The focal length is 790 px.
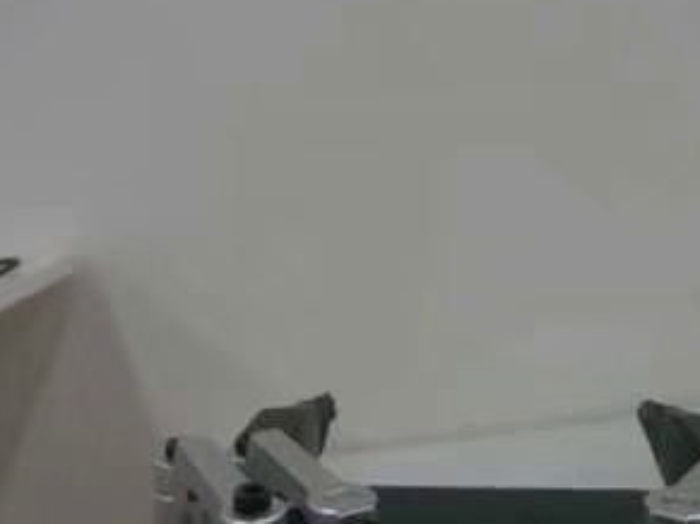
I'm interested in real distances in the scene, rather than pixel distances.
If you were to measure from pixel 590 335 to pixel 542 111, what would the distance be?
19.8 cm

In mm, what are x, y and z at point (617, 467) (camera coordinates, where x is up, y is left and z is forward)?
(-158, -206, 594)

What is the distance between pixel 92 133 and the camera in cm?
69.2

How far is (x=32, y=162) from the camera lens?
0.705 metres

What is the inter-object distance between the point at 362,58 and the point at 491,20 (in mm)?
110

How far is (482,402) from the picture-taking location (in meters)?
0.701

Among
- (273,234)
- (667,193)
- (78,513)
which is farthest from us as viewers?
(78,513)

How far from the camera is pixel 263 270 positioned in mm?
700

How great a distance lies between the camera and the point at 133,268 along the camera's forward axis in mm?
716

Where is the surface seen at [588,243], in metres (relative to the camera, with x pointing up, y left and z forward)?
(0.015, -0.203, 0.654)

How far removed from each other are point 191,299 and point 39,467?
219 mm

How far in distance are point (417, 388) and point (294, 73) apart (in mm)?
291

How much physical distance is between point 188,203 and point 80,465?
26.8 centimetres

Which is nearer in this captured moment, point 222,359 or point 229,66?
point 229,66

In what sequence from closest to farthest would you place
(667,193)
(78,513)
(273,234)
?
(667,193) < (273,234) < (78,513)

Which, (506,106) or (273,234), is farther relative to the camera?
(273,234)

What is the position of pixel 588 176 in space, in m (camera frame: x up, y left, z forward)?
(0.071, -0.200, 0.640)

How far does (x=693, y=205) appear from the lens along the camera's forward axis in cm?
63.3

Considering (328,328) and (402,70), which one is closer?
(402,70)

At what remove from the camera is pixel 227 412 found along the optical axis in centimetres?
73.8

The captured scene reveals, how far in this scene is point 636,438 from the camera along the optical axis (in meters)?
0.630

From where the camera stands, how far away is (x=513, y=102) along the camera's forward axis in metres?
0.635

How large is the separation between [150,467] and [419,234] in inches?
12.98
